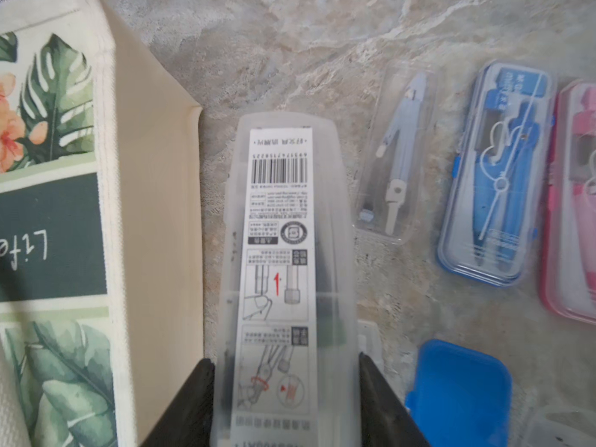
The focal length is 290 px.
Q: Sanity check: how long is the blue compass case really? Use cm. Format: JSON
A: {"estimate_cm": 15.7}
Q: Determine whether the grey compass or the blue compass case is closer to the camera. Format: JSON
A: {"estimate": "blue compass case"}
